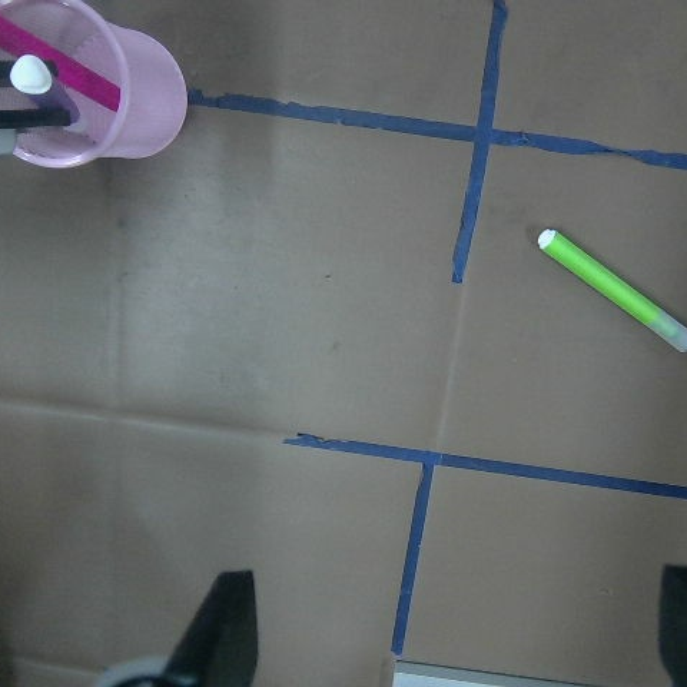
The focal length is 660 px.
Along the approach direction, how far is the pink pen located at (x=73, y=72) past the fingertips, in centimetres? Still 23.6 centimetres.
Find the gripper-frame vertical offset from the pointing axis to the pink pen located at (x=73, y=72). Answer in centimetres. Move 19.3 centimetres up.
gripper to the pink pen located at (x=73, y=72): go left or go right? From what I can see, left.
